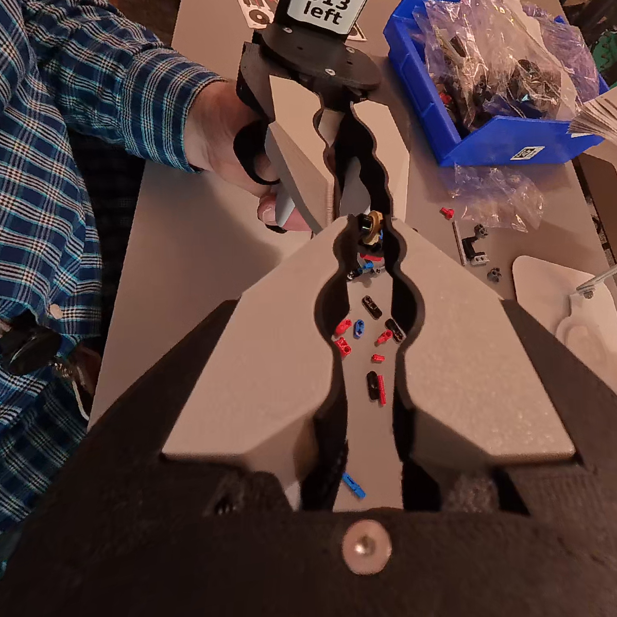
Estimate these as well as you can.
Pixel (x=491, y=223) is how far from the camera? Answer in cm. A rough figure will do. 46 cm.
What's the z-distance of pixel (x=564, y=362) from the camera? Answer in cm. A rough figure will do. 7 cm.
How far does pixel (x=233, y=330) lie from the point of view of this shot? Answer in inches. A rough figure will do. 4 in.
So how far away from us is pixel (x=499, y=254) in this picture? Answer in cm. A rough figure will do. 46 cm.
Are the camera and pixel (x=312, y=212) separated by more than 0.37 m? No.
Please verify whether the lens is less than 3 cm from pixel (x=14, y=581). No.
